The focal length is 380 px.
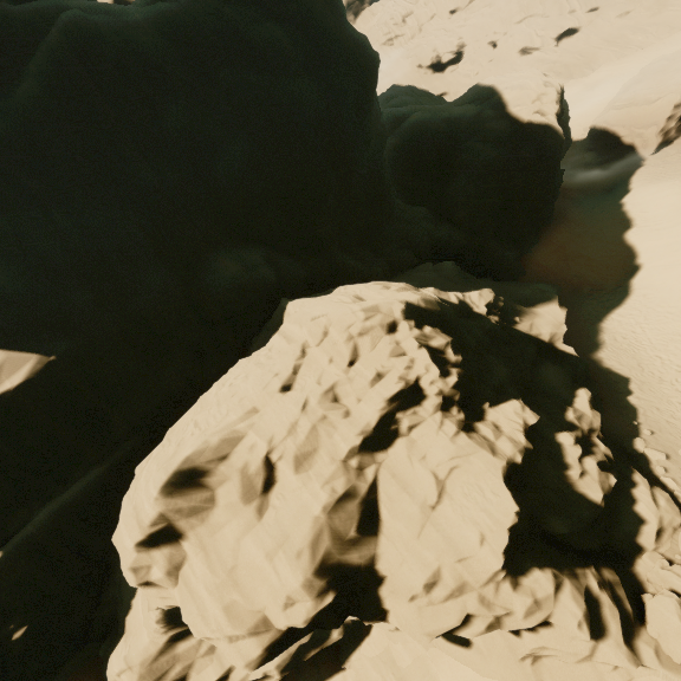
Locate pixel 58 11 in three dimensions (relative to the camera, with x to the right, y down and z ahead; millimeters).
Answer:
(-15943, -18576, 21902)

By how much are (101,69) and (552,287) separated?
28098mm

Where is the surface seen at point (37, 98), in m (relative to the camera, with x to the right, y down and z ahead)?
(-15.22, -12.10, 19.30)

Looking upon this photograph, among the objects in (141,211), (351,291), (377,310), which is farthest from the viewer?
(141,211)

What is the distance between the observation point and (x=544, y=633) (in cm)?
1062

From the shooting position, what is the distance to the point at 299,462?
1106 cm

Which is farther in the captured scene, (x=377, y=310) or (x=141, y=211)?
(x=141, y=211)

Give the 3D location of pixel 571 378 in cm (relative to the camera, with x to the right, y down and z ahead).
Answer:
(1077, 182, 1761)

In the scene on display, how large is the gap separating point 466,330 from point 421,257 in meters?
12.7

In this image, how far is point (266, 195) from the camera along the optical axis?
848 inches

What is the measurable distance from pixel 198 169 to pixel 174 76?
15.7ft

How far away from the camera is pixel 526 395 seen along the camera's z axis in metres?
16.5

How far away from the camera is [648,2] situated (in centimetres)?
4976

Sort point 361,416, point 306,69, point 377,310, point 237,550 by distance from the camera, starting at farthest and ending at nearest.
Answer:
point 306,69 → point 377,310 → point 361,416 → point 237,550

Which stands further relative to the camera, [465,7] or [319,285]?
[465,7]

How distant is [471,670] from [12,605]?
15890mm

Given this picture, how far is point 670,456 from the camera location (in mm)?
16043

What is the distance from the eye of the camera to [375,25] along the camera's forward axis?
230ft

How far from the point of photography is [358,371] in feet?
42.1

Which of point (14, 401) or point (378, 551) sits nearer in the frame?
point (378, 551)

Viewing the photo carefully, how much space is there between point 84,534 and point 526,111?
124 feet

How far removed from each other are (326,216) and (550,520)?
62.6 ft

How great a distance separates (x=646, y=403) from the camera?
740 inches
